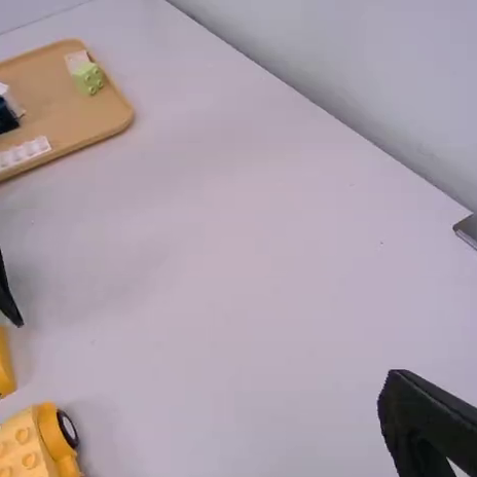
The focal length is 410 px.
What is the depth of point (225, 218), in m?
0.39
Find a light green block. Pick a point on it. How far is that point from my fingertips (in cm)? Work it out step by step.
Where the fingertips would meet: at (191, 395), depth: about 9.5 cm
Light green block: at (89, 78), depth: about 52.6 cm
Forward = object depth - fingertip depth = 52.6 - 9.5 = 43.1 cm
Right of the fingertips: about -12.9 cm
Down from the fingertips: about -25.6 cm
Distance = sqrt(forward^2 + right^2 + down^2) = sqrt(43.1^2 + (-12.9)^2 + (-25.6)^2) = 51.8 cm
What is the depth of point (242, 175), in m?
0.42
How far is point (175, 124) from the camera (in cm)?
48.2
